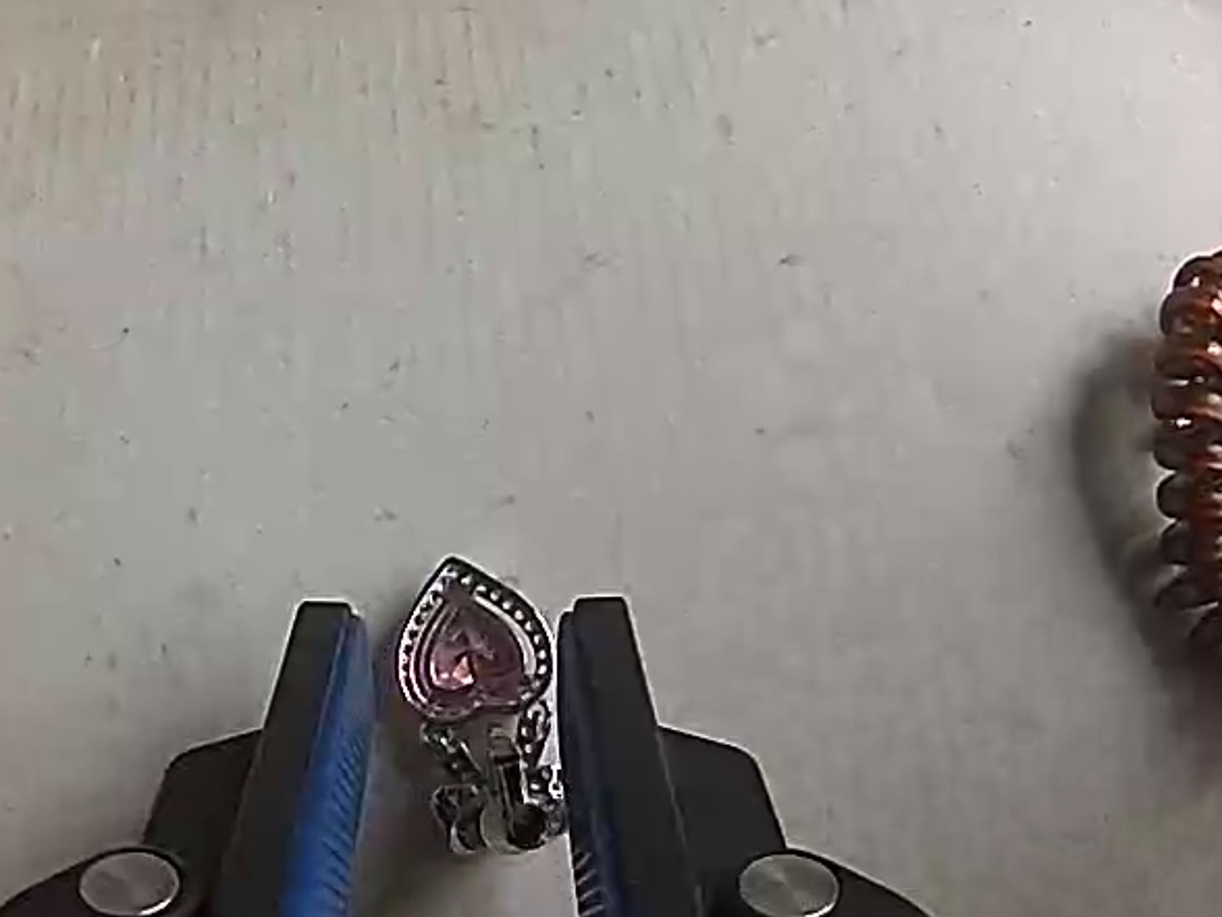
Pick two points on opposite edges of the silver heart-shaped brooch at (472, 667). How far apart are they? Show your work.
Real size: about 3.3 cm
Opposite edges: (468, 561), (481, 852)
Apparent size = sqrt((481 - 468)^2 + (852 - 561)^2) = 291 px
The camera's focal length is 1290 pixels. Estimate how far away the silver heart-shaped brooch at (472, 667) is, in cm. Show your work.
Depth = focal length * real size / apparent size = 1290 * 3.3 / 291 = 14.6 cm
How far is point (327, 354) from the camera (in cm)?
16.5
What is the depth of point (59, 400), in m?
0.164
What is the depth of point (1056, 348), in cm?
15.9
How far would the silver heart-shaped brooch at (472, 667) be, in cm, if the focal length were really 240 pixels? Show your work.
Depth = focal length * real size / apparent size = 240 * 3.3 / 291 = 2.7 cm
